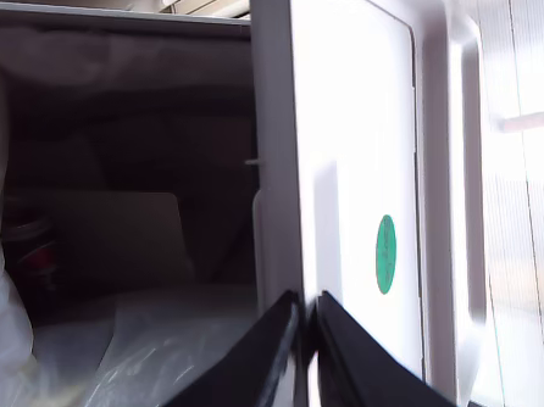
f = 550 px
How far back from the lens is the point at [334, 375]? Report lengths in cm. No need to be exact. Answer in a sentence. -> The point at [334, 375] lies at roughly 10 cm from the camera.
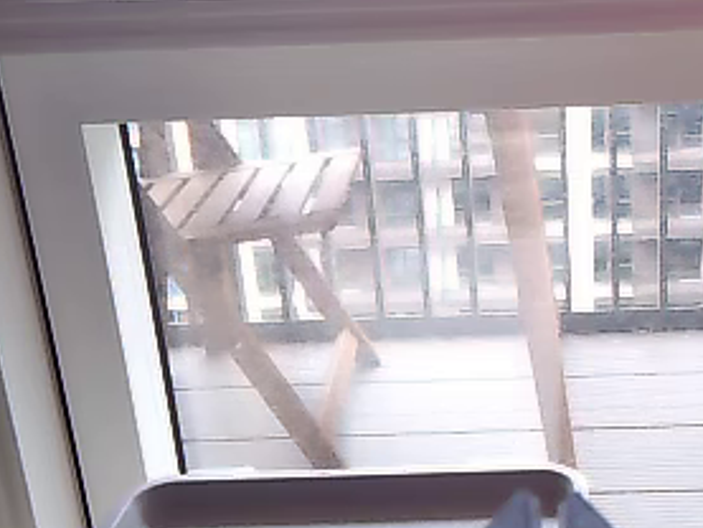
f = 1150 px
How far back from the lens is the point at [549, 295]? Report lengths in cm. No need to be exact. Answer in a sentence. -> The point at [549, 295] lies at roughly 81 cm from the camera.
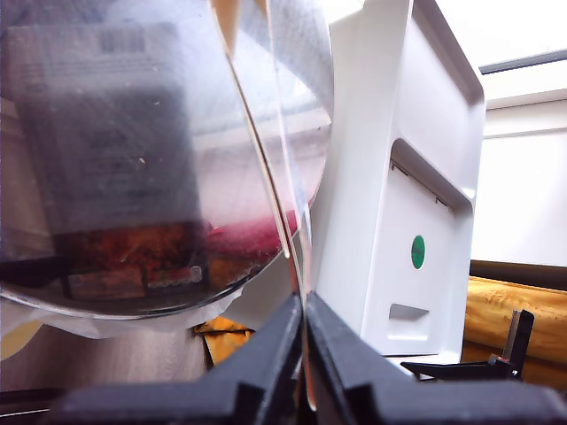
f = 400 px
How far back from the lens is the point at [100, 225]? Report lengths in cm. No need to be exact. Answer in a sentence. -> The point at [100, 225] lies at roughly 17 cm from the camera.
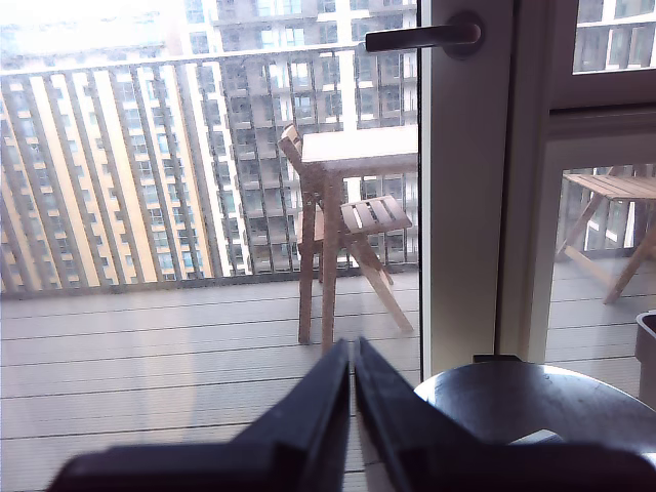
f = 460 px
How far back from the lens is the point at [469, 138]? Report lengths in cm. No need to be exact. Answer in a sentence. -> The point at [469, 138] lies at roughly 61 cm from the camera.
